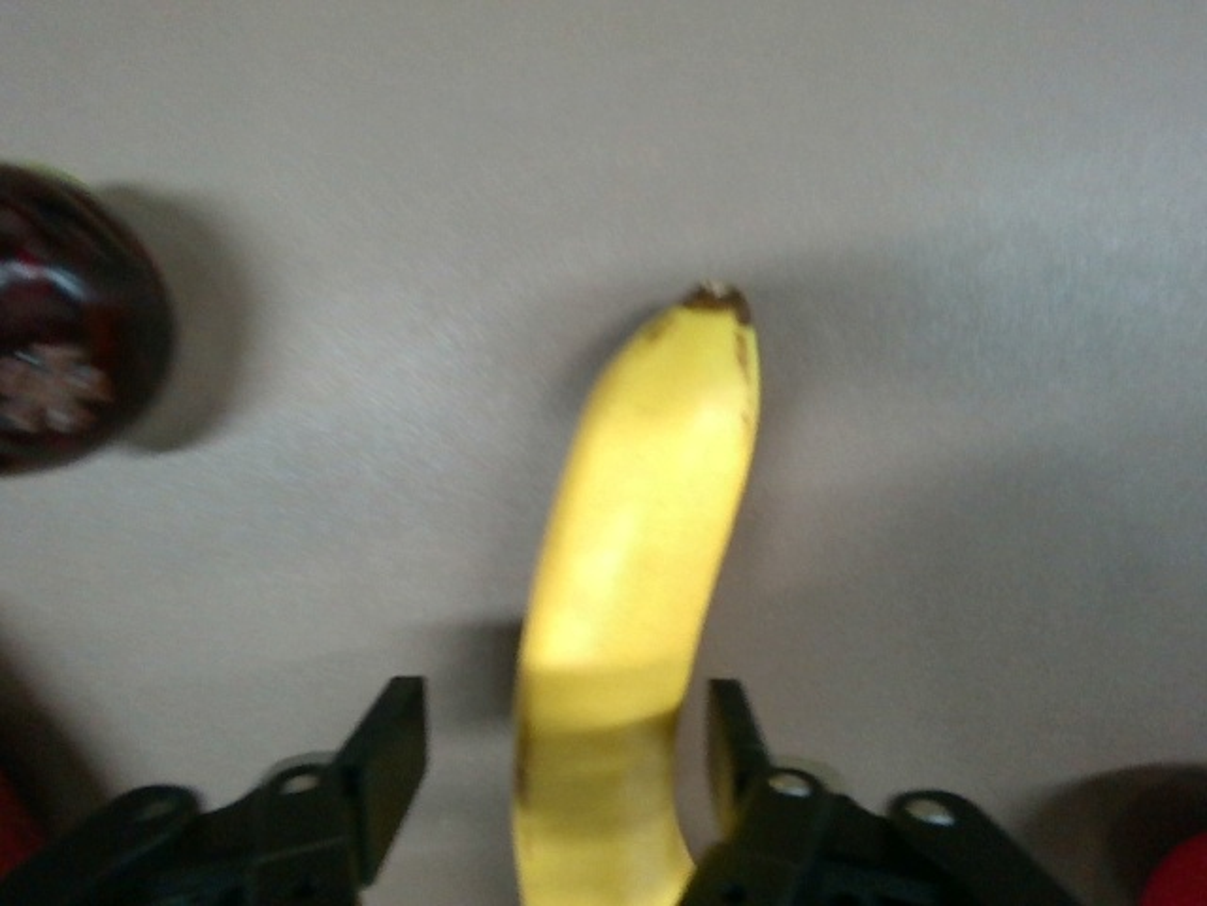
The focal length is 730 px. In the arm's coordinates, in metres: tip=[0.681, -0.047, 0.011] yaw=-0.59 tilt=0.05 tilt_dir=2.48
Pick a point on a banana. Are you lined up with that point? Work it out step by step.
Banana: pixel (647, 501)
Going straight down, the gripper lands at: (563, 737)
Gap right in the picture ≈ 0.020 m
Gap up in the picture ≈ 0.057 m
Picture right, in the arm's axes = (cos(yaw), sin(yaw)) = (cos(-0.59), sin(-0.59)) = (0.831, -0.556)
Picture up, in the arm's axes = (-sin(yaw), cos(yaw)) = (0.556, 0.831)
Move = gap right * picture right + gap up * picture up = 0.020 * (0.831, -0.556) + 0.057 * (0.556, 0.831) = (0.048, 0.036) m
New position = tip + move = (0.681, -0.047) + (0.048, 0.036) = (0.729, -0.011) m
Distance to move = sqrt(0.048^2 + 0.036^2) = 0.060 m
Lined up (within 0.02 m)? 0.060 >= 0.02, so no
